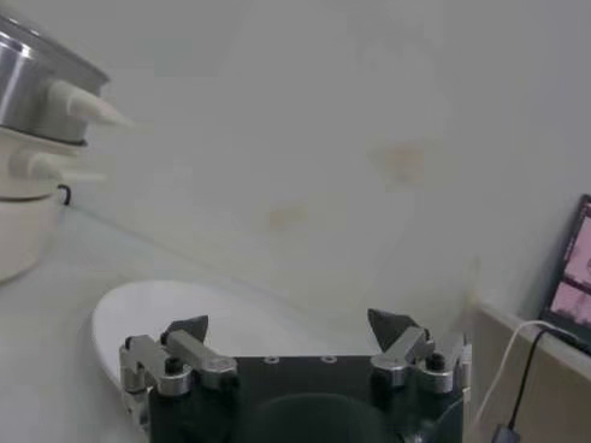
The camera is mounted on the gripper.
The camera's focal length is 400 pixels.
The surface at [336, 35] appears at a camera distance of 0.676 meters.
Measured from the camera, the surface at [159, 77] is 0.670 meters away.
The surface at [169, 107] lies at roughly 0.674 meters from the camera.
